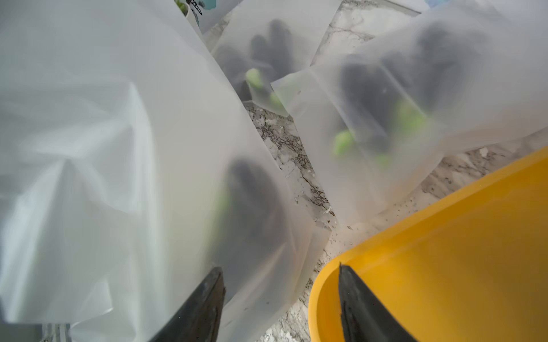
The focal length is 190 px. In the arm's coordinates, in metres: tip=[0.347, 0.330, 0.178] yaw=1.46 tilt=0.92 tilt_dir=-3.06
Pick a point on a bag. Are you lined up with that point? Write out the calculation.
Bag: at (440, 88)
Spot straight below the gripper: (307, 270)
Gap right in the picture ≈ 0.174 m
Gap up in the picture ≈ 0.186 m
Picture right, in the arm's axes = (cos(yaw), sin(yaw)) = (cos(1.46), sin(1.46)) = (0.111, 0.994)
Picture up, in the arm's axes = (-sin(yaw), cos(yaw)) = (-0.994, 0.111)
Move = gap right × picture right + gap up × picture up = 0.174 × (0.111, 0.994) + 0.186 × (-0.994, 0.111) = (-0.166, 0.194) m
Target = tip + move = (0.347, 0.330) + (-0.166, 0.194) = (0.181, 0.524) m
Distance to move = √((-0.166)² + 0.194²) = 0.255 m
Lined up (within 0.02 m)? 0.255 ≥ 0.02, so no
